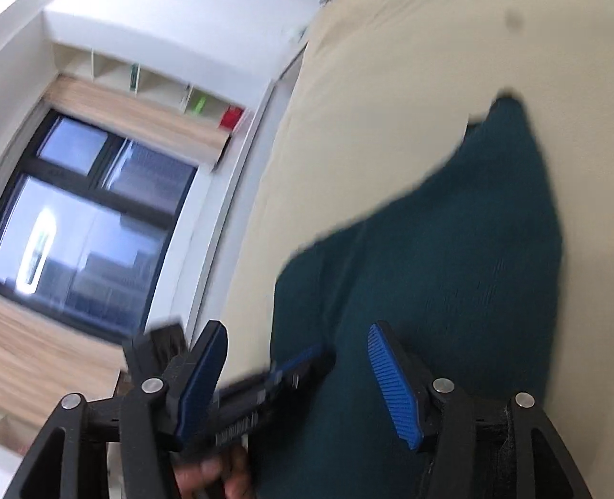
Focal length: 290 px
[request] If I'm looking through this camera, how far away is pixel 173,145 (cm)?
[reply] Roughly 232.0 cm.
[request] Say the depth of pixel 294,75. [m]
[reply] Maybe 1.476 m.
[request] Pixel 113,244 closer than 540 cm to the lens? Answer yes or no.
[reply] Yes.
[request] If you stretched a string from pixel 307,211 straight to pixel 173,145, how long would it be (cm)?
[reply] Roughly 242.6 cm.
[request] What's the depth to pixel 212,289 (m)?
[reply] It's roughly 1.309 m from the lens.
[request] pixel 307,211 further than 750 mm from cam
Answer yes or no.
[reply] No.
